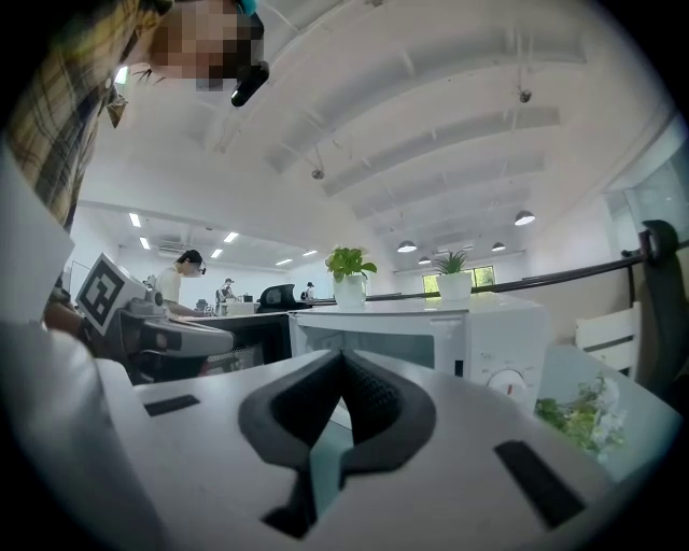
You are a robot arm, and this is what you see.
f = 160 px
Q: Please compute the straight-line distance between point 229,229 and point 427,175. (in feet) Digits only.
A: 13.8
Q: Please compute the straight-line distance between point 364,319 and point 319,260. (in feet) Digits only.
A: 17.4
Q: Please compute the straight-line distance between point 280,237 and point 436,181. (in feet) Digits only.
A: 12.3
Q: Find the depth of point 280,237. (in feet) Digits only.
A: 10.3
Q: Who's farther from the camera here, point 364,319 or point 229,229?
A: point 229,229
